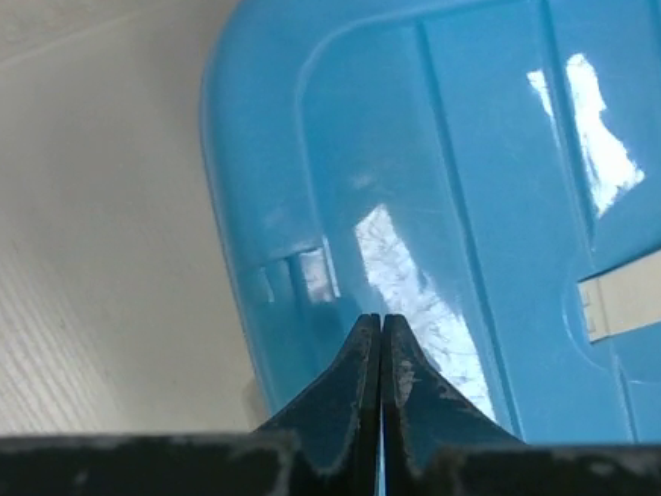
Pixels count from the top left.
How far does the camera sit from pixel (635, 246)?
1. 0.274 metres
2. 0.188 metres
2
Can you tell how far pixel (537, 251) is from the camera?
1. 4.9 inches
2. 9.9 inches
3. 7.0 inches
3
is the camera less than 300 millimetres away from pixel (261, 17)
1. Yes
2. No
1
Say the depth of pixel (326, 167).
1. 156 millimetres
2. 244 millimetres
1
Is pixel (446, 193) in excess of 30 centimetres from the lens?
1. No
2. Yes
1
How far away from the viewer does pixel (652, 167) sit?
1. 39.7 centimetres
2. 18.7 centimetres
2
